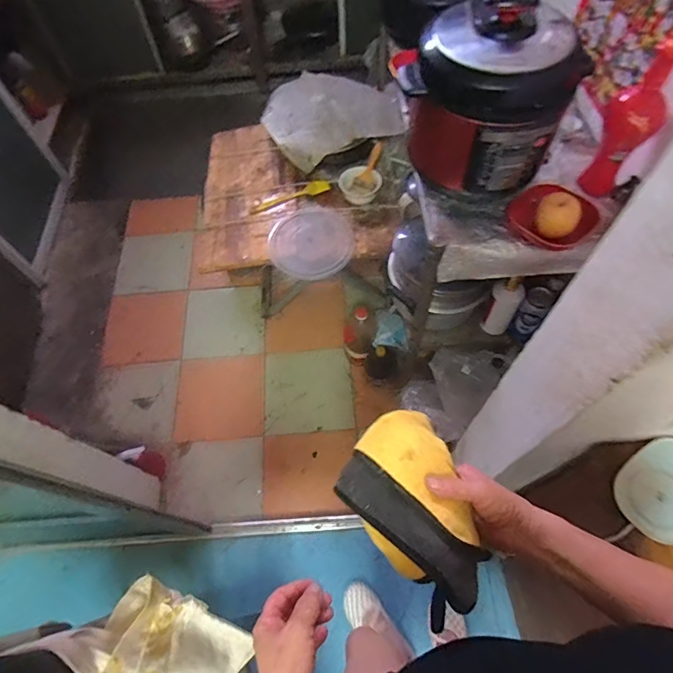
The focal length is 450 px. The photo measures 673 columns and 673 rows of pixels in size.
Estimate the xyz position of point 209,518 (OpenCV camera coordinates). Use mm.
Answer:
(-380, 544, 1332)

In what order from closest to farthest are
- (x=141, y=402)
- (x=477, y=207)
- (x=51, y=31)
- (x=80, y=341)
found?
(x=477, y=207) → (x=141, y=402) → (x=80, y=341) → (x=51, y=31)

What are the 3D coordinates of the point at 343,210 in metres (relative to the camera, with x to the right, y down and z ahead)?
(0.021, -0.376, 1.327)

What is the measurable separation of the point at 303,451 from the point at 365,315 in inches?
19.40

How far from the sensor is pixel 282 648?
383mm

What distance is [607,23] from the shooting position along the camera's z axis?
92.8 cm

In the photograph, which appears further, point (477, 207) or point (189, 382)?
point (189, 382)

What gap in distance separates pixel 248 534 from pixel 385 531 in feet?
3.136

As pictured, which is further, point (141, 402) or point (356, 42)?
point (356, 42)

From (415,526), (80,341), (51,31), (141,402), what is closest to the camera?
(415,526)

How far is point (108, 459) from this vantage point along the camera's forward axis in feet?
3.538

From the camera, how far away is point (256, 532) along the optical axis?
1.300m

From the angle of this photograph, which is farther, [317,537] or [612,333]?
[317,537]

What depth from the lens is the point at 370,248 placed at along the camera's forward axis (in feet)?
4.168

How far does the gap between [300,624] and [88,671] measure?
17.7cm

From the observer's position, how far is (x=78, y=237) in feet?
6.274

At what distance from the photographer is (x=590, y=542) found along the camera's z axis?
42.4 cm

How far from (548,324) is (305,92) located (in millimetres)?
1097

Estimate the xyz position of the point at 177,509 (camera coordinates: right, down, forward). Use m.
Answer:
(-0.479, 0.519, 1.340)

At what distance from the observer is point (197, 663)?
1.630 ft

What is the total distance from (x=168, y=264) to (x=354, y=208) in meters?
0.912

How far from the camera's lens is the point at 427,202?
2.976 feet

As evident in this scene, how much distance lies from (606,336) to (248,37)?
238.7 cm
